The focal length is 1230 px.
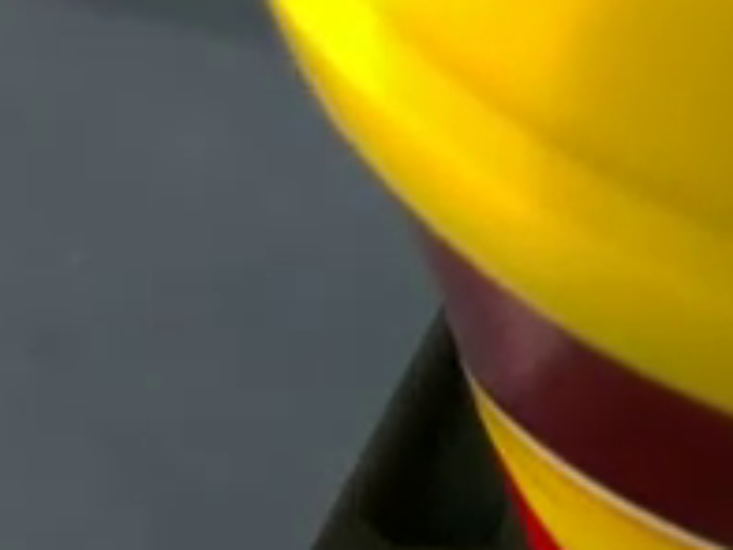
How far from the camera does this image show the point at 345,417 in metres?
0.248

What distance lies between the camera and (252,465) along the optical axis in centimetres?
24.4

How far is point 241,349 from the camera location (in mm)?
257

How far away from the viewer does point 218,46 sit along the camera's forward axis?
299 millimetres

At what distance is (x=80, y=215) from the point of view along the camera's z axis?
27.6 centimetres

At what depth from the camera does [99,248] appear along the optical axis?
0.271m

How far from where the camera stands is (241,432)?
9.77 inches

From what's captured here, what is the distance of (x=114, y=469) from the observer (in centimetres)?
24.5
